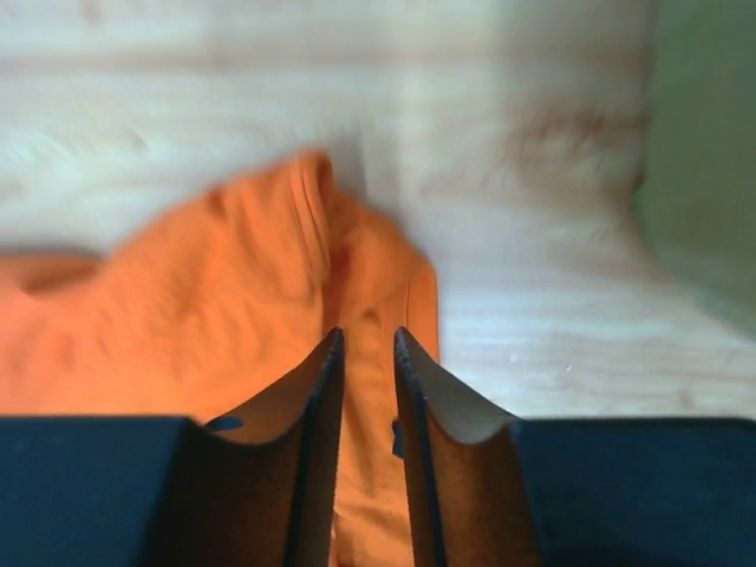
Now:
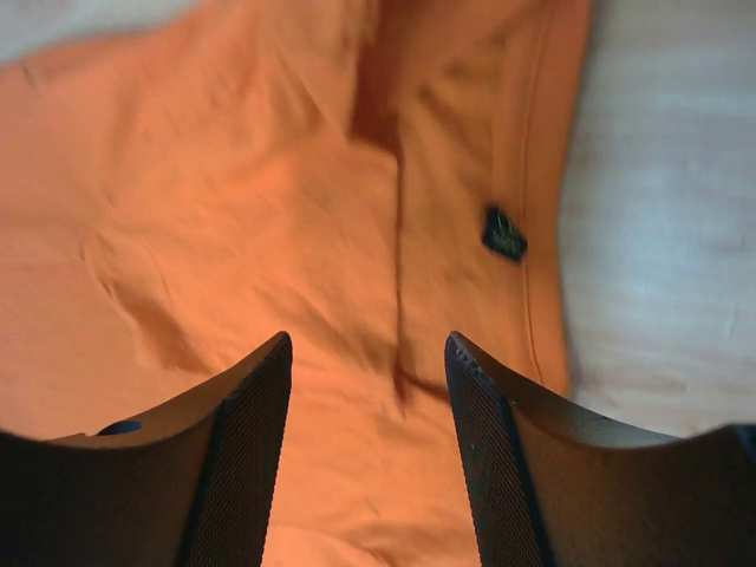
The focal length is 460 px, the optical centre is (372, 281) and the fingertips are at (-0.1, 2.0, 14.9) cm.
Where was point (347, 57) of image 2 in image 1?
[315, 298]
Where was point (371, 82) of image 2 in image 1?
[328, 316]
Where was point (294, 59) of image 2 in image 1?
[268, 304]
